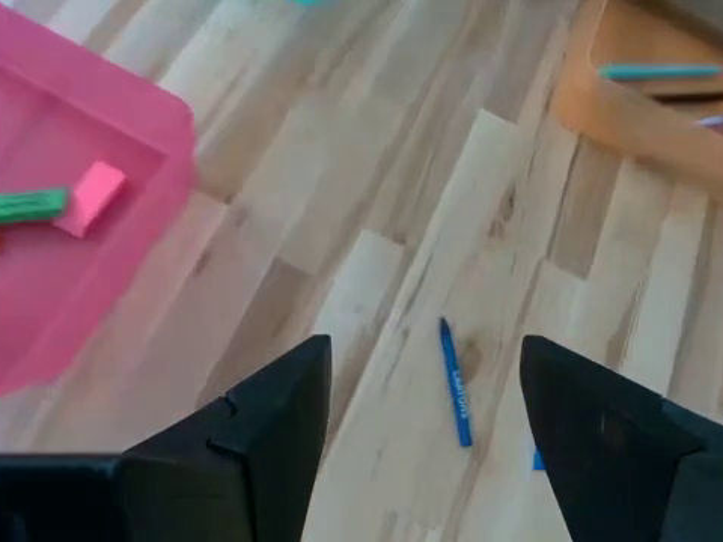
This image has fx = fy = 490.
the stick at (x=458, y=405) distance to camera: 0.328 meters
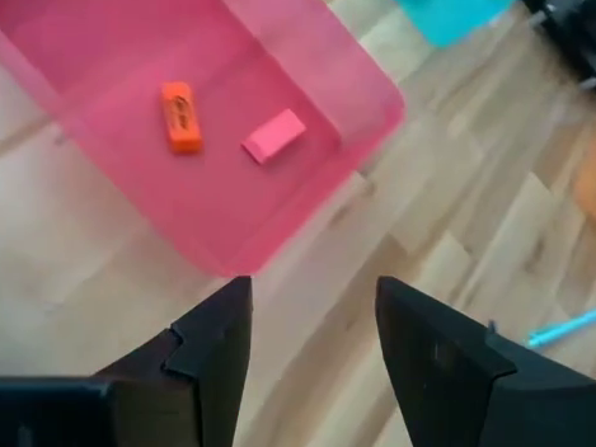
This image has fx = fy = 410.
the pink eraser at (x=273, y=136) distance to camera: 0.317 meters
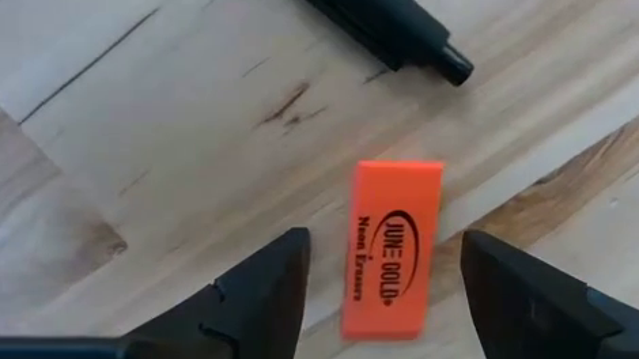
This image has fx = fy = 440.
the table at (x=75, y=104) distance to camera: 0.095 meters
